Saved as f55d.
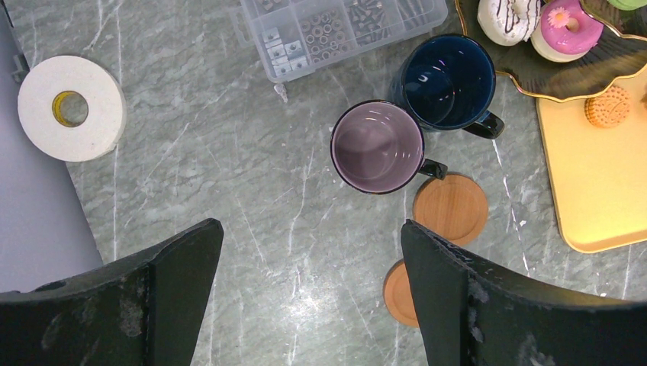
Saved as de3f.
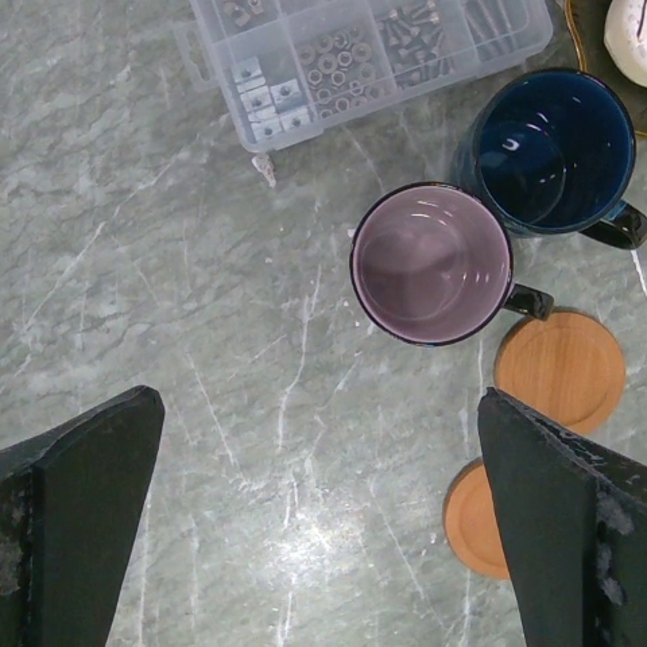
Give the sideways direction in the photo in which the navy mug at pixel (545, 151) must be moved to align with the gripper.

left

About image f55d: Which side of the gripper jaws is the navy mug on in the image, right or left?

right

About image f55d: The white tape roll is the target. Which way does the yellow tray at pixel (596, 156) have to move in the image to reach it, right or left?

left

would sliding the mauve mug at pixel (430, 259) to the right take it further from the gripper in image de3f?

yes

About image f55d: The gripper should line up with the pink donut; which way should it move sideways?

right

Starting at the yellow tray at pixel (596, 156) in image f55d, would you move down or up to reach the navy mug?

up

